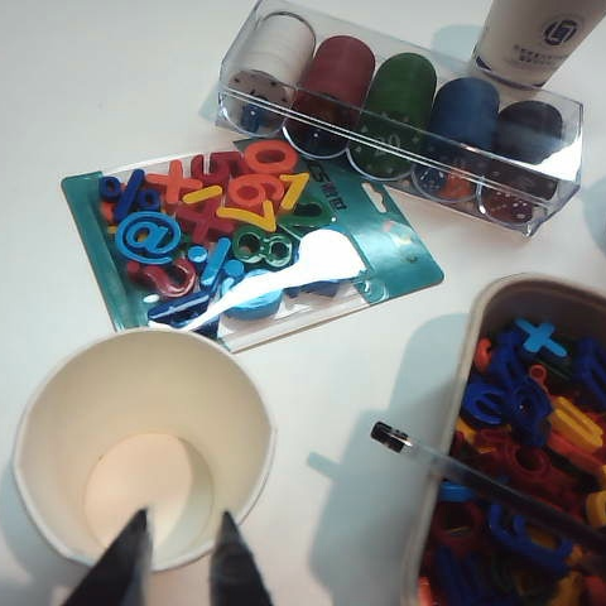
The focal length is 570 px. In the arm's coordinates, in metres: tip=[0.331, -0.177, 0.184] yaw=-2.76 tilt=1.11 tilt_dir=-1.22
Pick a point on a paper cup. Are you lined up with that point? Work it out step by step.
Paper cup: at (140, 461)
Going straight down, the gripper lands: below the picture
Gap right in the picture: about -0.023 m
Gap up in the picture: about 0.061 m
Picture right, in the arm's axes = (cos(yaw), sin(yaw)) = (cos(-2.76), sin(-2.76)) = (-0.928, -0.372)
Picture up, in the arm's axes = (-sin(yaw), cos(yaw)) = (0.372, -0.928)
Move = gap right * picture right + gap up * picture up = -0.023 * (-0.928, -0.372) + 0.061 * (0.372, -0.928) = (0.044, -0.048) m
New position = tip + move = (0.331, -0.177) + (0.044, -0.048) = (0.375, -0.225) m
Length of the move = sqrt(0.044^2 + (-0.048)^2) = 0.065 m
Lined up (within 0.02 m)? 0.065 >= 0.02, so no
